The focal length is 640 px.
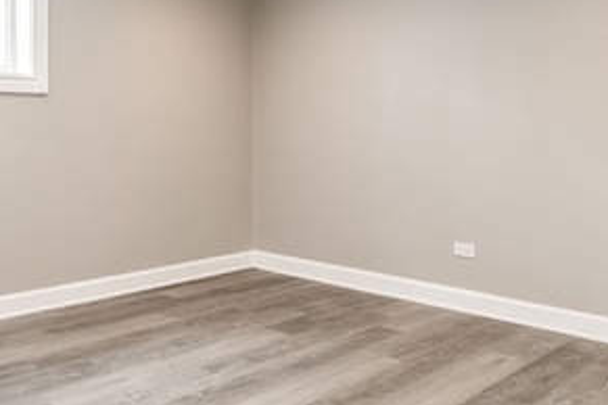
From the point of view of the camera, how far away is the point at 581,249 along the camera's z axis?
3.87 m

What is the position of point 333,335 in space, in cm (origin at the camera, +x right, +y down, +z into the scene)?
(14, 72, 373)

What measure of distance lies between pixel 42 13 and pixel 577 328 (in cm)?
363

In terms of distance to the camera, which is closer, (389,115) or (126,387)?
(126,387)

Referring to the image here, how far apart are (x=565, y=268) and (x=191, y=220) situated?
99.0 inches

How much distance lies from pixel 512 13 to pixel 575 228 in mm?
1302

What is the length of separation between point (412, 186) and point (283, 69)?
4.69 ft

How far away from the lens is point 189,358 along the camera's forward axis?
129 inches

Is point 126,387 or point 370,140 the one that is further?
point 370,140

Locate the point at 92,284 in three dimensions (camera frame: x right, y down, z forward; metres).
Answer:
(-1.42, 0.54, 4.20)

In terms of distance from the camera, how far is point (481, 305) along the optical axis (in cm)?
423

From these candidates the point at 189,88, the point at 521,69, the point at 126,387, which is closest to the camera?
the point at 126,387

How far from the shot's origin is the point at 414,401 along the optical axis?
2894mm

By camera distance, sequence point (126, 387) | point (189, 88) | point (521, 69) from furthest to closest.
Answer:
point (189, 88) → point (521, 69) → point (126, 387)

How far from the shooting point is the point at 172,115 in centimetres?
465

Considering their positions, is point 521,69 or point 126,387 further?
point 521,69

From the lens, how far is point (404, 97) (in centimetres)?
446

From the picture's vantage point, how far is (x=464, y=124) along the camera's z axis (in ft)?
13.9

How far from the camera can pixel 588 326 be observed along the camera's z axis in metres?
3.87

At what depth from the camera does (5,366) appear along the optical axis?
9.90 feet

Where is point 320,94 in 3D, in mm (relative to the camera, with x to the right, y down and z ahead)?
(110, -828, 4871)

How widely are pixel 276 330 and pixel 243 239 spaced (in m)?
1.67

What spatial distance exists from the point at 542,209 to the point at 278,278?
6.48 ft
